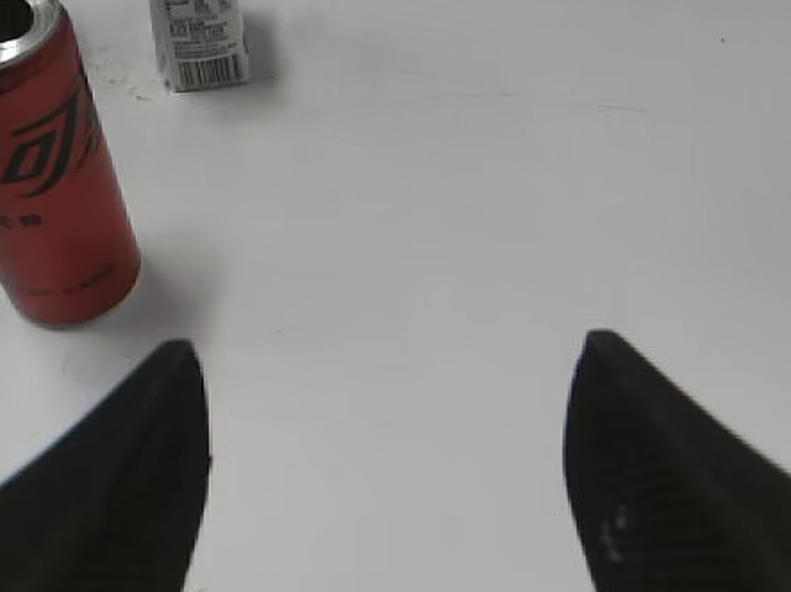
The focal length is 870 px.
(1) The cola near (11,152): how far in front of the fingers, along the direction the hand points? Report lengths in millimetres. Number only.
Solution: 174
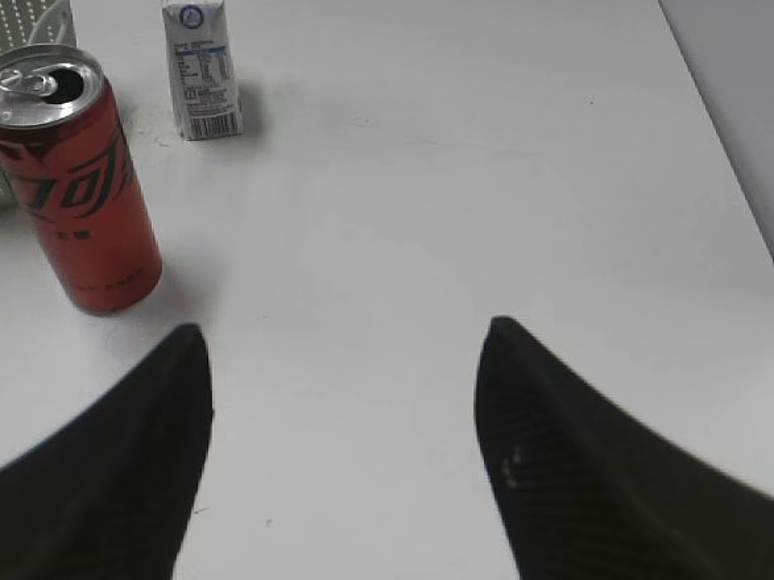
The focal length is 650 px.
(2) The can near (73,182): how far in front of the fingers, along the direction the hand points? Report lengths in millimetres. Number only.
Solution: 176
